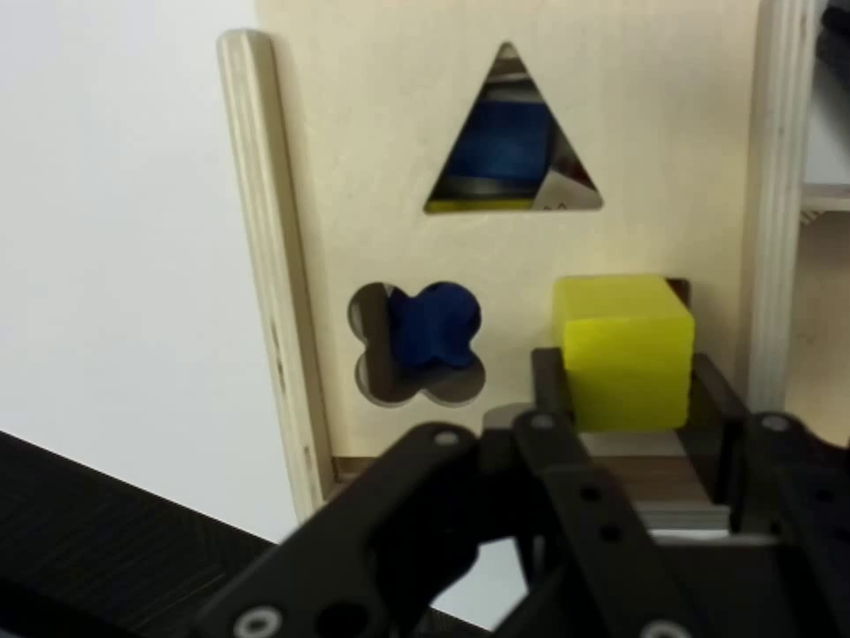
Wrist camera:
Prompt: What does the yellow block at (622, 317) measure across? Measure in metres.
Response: 0.031

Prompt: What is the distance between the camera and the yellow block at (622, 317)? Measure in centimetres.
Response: 15.5

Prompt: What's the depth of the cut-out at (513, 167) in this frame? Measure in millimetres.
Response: 254

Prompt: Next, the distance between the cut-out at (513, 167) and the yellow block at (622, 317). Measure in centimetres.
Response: 11.8

